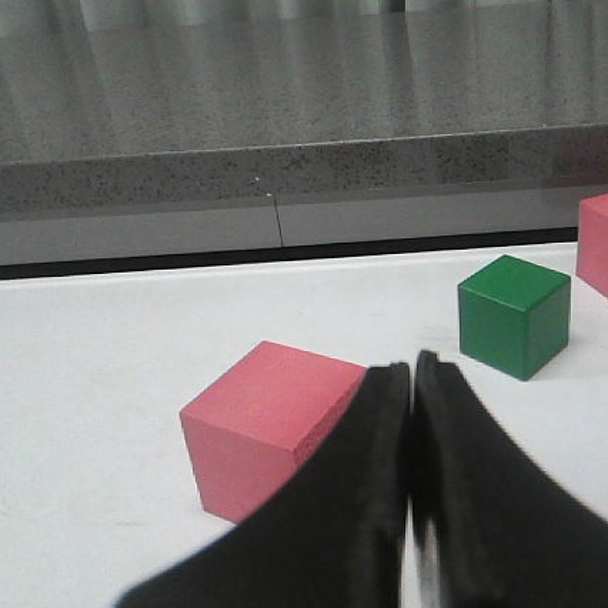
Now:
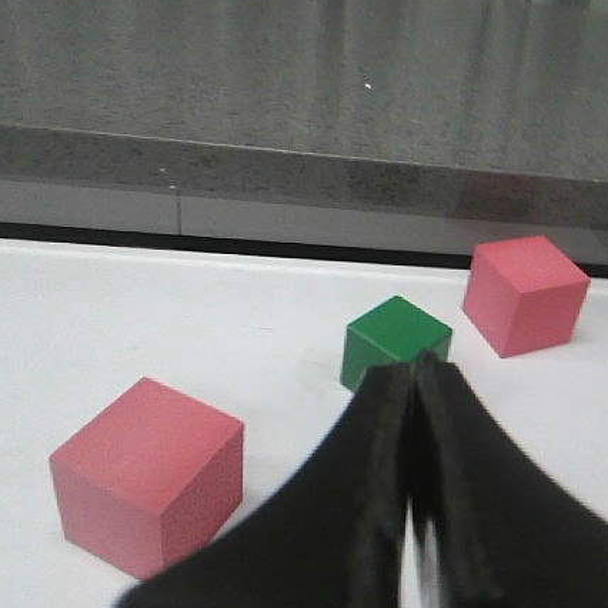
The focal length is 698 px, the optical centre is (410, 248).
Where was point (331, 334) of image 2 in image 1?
[443, 312]
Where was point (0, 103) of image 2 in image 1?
[103, 143]
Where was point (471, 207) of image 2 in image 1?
[568, 169]
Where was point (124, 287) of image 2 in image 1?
[235, 298]
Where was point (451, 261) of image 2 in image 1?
[558, 236]
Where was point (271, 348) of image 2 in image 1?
[385, 333]
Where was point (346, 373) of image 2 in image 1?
[465, 341]
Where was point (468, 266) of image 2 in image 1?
[575, 236]
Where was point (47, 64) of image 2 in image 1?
[141, 111]
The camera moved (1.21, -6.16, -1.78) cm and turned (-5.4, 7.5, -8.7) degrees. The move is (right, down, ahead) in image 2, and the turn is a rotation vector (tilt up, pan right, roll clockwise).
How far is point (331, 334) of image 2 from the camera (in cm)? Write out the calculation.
Same point in image 1: (443, 312)
Lens distortion: small
With the camera's turn undone = (443, 312) rotated by (5.4, -7.5, 8.7) degrees = (347, 244)
Shift in y = 244 - 334 = -90 px
Pixels from centre = 244 - 248 = -4 px
Depth = (focal length * move down - pixels from centre * move ahead) / shift = (698 * (-6.16) - (-4) * (-1.78)) / (-90) = (-4299.68 - 7.12) / (-90) = -4306.8 / (-90) = 47.9 cm
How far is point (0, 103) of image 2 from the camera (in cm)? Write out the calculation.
Same point in image 1: (103, 143)
Lens distortion: small
With the camera's turn undone = (103, 143) rotated by (5.4, -7.5, 8.7) degrees = (5, 8)
Shift in y = 8 - 103 = -95 px
Pixels from centre = 8 - 248 = -240 px
Depth = (focal length * move down - pixels from centre * move ahead) / shift = (698 * (-6.16) - (-240) * (-1.78)) / (-95) = (-4299.68 - 427.2) / (-95) = -4726.88 / (-95) = 49.8 cm
